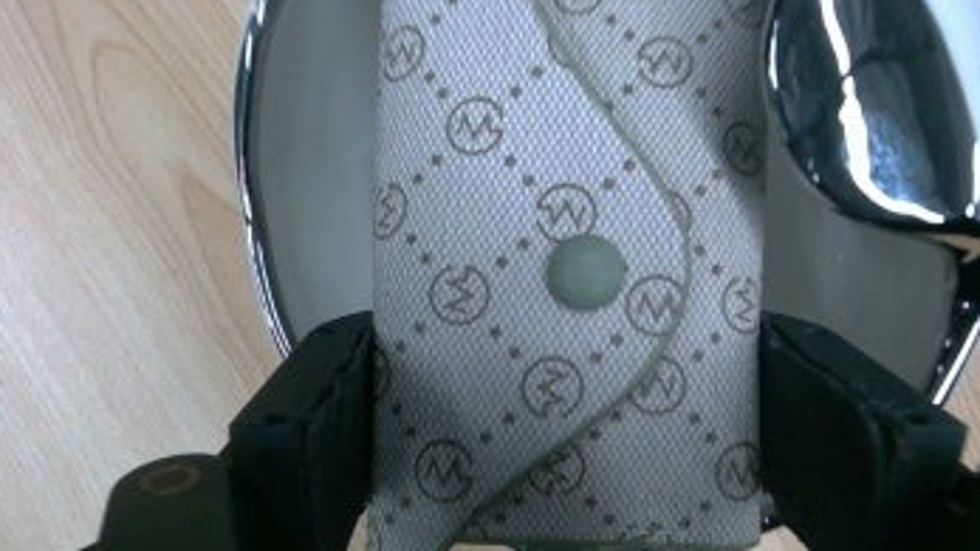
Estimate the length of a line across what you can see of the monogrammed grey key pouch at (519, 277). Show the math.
Physical size ≈ 5.4 cm
Edges: (373, 274), (757, 282)
Apparent size = sqrt((757 - 373)^2 + (282 - 274)^2) = 384 px
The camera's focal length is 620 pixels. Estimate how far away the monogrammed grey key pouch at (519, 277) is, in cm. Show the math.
Distance = focal length * physical size / apparent size = 620 * 5.4 / 384 = 8.7 cm
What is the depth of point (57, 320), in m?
0.18
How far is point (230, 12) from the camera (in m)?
0.17
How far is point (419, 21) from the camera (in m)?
0.09
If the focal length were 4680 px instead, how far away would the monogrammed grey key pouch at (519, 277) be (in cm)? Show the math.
Distance = focal length * physical size / apparent size = 4680 * 5.4 / 384 = 65.8 cm
